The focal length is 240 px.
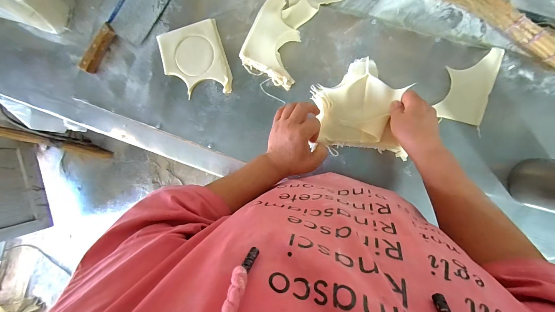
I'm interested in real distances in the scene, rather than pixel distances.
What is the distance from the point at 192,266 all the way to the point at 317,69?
0.416 m

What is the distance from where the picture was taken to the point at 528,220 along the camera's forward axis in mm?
417

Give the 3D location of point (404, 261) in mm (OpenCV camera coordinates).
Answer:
(104, 86, 193)

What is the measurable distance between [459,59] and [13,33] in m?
1.019

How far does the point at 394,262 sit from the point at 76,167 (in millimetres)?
1723

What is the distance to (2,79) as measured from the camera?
0.597 meters

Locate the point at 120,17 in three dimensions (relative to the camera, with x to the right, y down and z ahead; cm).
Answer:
(-34.6, -30.6, 52.2)

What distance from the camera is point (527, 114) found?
418mm

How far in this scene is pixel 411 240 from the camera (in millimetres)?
216

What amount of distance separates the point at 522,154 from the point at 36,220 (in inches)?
74.39

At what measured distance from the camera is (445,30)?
0.454m

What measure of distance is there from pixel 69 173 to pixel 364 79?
1701 mm

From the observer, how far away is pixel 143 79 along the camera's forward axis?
0.529 meters

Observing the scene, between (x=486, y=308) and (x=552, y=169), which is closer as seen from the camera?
(x=486, y=308)

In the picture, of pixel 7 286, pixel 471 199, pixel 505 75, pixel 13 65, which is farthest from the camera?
pixel 7 286

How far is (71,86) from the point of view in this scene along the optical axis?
563mm

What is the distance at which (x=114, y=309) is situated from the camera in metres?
0.161

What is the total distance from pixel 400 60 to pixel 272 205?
38.3 centimetres

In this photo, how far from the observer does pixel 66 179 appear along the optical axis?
4.679ft

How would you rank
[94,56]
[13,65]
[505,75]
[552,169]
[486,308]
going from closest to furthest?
[486,308] → [552,169] → [505,75] → [94,56] → [13,65]

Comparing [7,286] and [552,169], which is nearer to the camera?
[552,169]

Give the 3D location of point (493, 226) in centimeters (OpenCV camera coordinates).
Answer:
(25.9, 8.5, 28.5)
